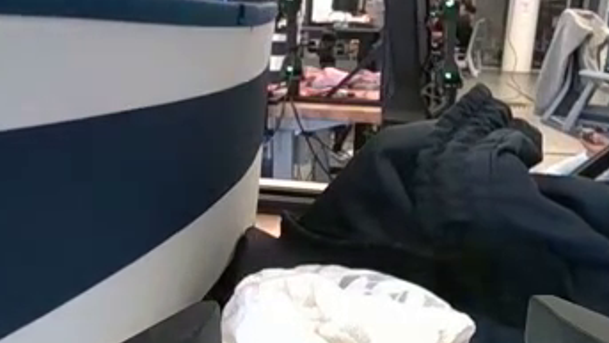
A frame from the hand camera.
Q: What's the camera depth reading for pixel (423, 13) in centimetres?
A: 64.1
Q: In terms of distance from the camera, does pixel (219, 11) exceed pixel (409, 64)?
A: no
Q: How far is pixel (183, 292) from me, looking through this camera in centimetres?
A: 29.1
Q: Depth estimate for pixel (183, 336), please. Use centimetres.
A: 8.6
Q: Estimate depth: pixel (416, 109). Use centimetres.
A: 68.4
